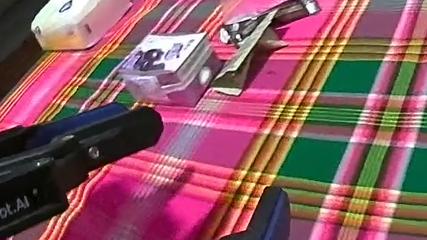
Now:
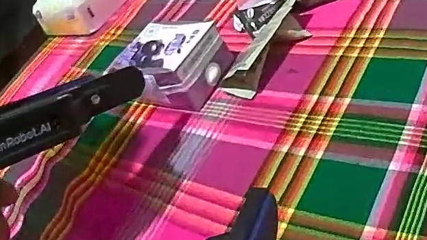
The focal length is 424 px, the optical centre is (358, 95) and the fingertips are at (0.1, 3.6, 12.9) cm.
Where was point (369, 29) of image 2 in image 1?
[335, 38]
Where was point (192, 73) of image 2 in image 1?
[188, 74]
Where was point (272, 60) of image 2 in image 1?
[254, 65]
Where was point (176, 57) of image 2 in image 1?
[175, 62]
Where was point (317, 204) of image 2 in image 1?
[293, 170]
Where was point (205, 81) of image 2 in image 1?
[199, 82]
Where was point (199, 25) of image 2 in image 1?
[193, 35]
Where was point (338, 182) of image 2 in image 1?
[309, 154]
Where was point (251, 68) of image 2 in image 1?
[238, 71]
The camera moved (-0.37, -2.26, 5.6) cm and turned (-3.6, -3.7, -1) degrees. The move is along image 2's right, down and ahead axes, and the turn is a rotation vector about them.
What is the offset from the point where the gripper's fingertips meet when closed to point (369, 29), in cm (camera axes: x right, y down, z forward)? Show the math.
Same point in image 1: (335, 38)
Lens distortion: small
Without the rotation = (335, 38) rotated by (3.6, 3.7, 1) degrees = (364, 11)
Shift in y = 11 − 29 = -18 px
Pixels from centre = 11 − 95 = -84 px
Depth = (focal length × move down − pixels from centre × move ahead) ÷ shift = (424 × (-2.26) − (-84) × 5.6) ÷ (-18) = (-958.24 − (-470.4)) ÷ (-18) = -487.84 ÷ (-18) = 27.1 cm
Right of the camera = (x − centre x) × depth ÷ focal length = (369 − 358) × 27.1 ÷ 424 = 0.7 cm
Down from the camera = (y − centre y) × depth ÷ focal length = (29 − 95) × 27.1 ÷ 424 = -4.2 cm
Offset = (right, down, depth) − fingertips = (0.7, -4.2, 27.1) − (0.1, 3.6, 12.9) = (0.6, -7.8, 14.2) cm
Between the fingers? no
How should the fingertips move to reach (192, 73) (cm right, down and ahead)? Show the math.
Same point in image 1: (188, 74)
Lens distortion: too large to triangulate
Depth ≈ 25.0 cm
Right of the camera ≈ -10.4 cm
Down from the camera ≈ -1.4 cm
Offset = (right, down, depth) − fingertips = (-10.4, -1.4, 25.0) − (0.1, 3.6, 12.9) = (-10.5, -5.0, 12.1) cm
Between the fingers? no
